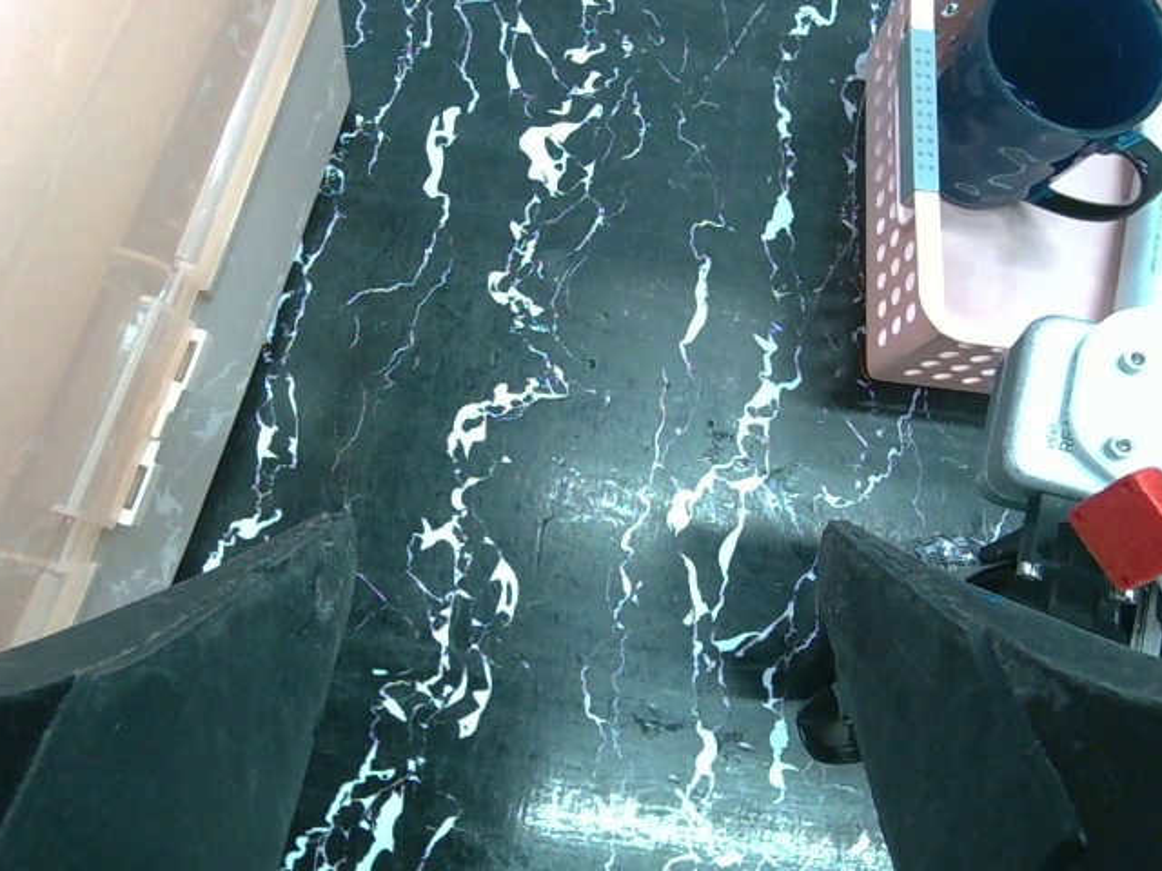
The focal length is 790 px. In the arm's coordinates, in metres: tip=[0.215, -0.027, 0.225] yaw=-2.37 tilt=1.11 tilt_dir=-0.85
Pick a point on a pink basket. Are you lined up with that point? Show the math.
Pink basket: pixel (970, 271)
Where the gripper would land, going straight down: (535, 590)
Offset right in the picture: about 0.225 m
Offset up in the picture: about 0.166 m
Picture right, in the arm's axes = (cos(yaw), sin(yaw)) = (cos(-2.37), sin(-2.37)) = (-0.717, -0.697)
Picture up, in the arm's axes = (-sin(yaw), cos(yaw)) = (0.697, -0.717)
Move = offset right * picture right + offset up * picture up = 0.225 * (-0.717, -0.697) + 0.166 * (0.697, -0.717) = (-0.046, -0.276) m
New position = tip + move = (0.215, -0.027) + (-0.046, -0.276) = (0.169, -0.303) m
Distance to move = sqrt((-0.046)^2 + (-0.276)^2) = 0.280 m
Lined up (within 0.02 m)? 0.280 >= 0.02, so no
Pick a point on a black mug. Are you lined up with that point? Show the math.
Black mug: pixel (1055, 80)
Where the gripper would land, going straight down: (535, 590)
Offset right in the picture: about 0.260 m
Offset up in the picture: about 0.259 m
Picture right, in the arm's axes = (cos(yaw), sin(yaw)) = (cos(-2.37), sin(-2.37)) = (-0.717, -0.697)
Picture up, in the arm's axes = (-sin(yaw), cos(yaw)) = (0.697, -0.717)
Move = offset right * picture right + offset up * picture up = 0.260 * (-0.717, -0.697) + 0.259 * (0.697, -0.717) = (-0.006, -0.367) m
New position = tip + move = (0.215, -0.027) + (-0.006, -0.367) = (0.209, -0.394) m
Distance to move = sqrt((-0.006)^2 + (-0.367)^2) = 0.367 m
Lined up (within 0.02 m)? 0.367 >= 0.02, so no
